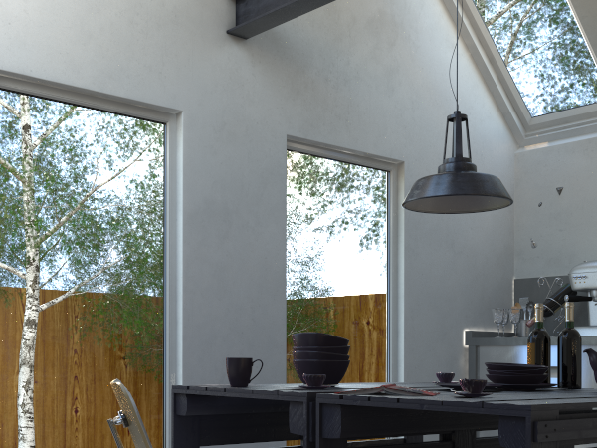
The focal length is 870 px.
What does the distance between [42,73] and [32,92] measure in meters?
0.10

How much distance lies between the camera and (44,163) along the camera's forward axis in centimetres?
398

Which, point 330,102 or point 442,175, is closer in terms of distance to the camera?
point 442,175

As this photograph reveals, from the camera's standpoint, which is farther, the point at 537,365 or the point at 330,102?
the point at 330,102

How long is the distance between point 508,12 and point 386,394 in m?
3.83

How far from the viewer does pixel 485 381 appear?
8.53ft

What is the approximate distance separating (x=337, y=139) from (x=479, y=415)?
240 cm

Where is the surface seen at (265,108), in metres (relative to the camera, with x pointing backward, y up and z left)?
(-4.82, 0.61, 0.17)

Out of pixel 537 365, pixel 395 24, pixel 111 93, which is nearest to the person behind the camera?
pixel 537 365

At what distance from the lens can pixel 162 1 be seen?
14.6ft

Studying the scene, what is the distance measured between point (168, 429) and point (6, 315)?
100cm

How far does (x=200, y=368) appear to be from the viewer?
4322 millimetres

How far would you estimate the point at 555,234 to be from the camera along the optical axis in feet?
19.9

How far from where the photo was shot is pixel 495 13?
5.96m

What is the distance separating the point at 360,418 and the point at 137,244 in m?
1.92

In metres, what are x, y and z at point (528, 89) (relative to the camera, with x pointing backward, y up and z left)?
(-6.20, 0.88, -1.55)

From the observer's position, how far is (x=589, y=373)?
5.17 m

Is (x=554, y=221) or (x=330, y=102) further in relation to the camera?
(x=554, y=221)

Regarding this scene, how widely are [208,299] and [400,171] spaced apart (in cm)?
174

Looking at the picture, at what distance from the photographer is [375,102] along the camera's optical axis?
5.44 metres

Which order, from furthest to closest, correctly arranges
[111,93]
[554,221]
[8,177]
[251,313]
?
[554,221] > [251,313] > [111,93] > [8,177]

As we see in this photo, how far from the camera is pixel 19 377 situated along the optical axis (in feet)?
12.3

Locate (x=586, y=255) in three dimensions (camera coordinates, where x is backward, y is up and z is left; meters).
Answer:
(-5.88, -0.22, -1.88)
